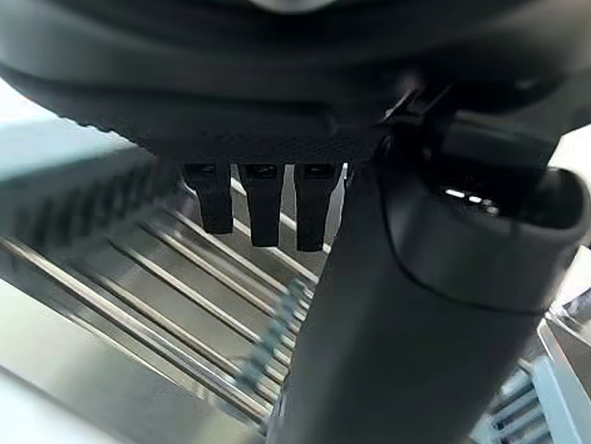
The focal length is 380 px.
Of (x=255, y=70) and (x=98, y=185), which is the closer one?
(x=255, y=70)

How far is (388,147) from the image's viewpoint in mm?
67

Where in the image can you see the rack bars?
[124, 315]

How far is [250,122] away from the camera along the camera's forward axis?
2.47 inches

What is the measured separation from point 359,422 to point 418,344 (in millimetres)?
25

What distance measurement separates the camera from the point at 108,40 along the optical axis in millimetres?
48

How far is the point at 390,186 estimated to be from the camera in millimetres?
61

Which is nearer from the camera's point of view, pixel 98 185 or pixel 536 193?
pixel 536 193

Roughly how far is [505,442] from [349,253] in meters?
0.265

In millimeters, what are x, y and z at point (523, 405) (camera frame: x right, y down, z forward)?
(158, 128, 264)

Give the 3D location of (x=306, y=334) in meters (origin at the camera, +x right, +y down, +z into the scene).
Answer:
(0.002, 0.025, 0.083)

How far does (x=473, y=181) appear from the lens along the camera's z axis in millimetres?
62

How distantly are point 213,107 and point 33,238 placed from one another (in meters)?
0.152

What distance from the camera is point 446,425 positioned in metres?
0.074

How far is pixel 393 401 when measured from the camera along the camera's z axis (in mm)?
72

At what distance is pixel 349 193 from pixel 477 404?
0.151 ft

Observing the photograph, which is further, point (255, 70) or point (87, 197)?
point (87, 197)

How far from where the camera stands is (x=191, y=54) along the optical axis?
4.9 centimetres
